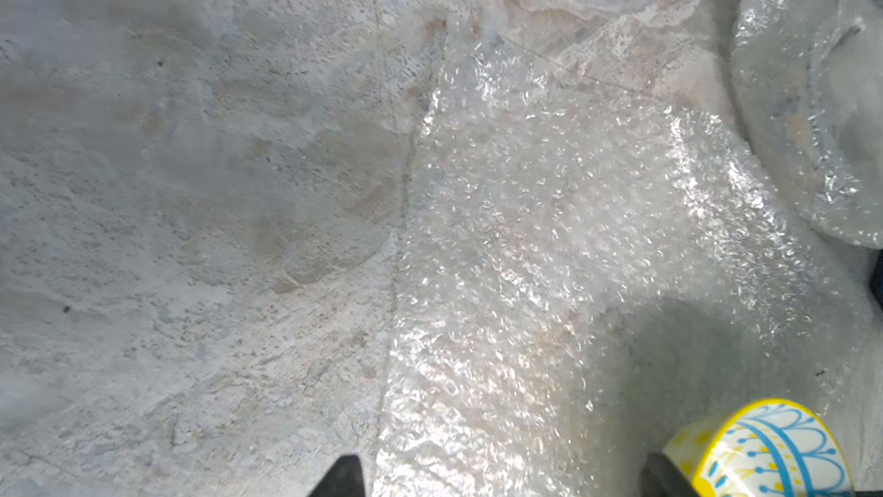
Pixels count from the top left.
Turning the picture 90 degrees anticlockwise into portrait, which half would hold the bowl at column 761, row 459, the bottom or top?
top
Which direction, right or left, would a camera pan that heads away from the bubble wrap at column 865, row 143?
left
